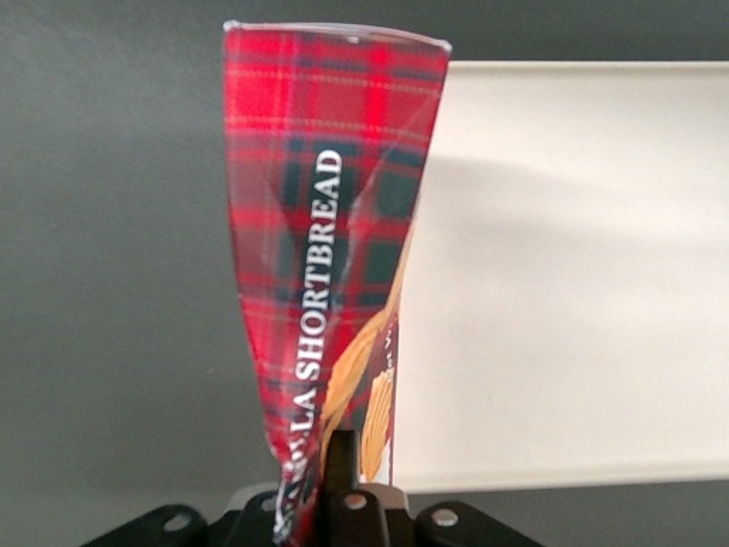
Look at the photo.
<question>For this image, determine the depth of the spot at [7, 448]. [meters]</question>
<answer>Around 0.349m.</answer>
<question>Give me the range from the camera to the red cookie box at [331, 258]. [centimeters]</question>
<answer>It's 9.9cm away.</answer>
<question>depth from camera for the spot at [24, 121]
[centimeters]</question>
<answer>30.5cm.</answer>
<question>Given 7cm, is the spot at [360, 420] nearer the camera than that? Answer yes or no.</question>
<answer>no</answer>
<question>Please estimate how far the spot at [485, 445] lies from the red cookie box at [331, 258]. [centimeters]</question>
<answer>They're about 30.3cm apart.</answer>
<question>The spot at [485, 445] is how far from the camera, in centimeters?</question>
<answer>Maybe 36.5cm.</answer>
